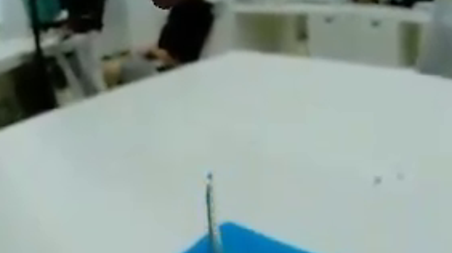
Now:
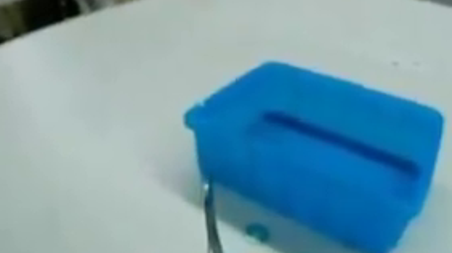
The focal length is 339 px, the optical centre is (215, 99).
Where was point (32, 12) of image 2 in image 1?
[22, 79]
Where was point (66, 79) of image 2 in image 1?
[29, 199]
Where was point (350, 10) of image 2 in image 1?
[335, 98]
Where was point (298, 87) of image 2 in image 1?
[258, 246]
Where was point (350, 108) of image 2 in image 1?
out of view
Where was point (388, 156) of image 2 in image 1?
out of view
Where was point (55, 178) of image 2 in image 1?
out of view
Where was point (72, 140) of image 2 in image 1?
out of view
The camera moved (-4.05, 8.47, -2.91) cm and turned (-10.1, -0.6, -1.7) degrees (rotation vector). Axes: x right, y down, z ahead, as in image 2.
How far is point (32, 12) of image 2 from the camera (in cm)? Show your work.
Same point in image 1: (22, 79)
Lens distortion: too large to triangulate
Depth ≈ 228.6 cm
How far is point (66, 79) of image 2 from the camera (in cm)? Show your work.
Same point in image 1: (29, 199)
Lens distortion: too large to triangulate
Depth ≈ 44.4 cm
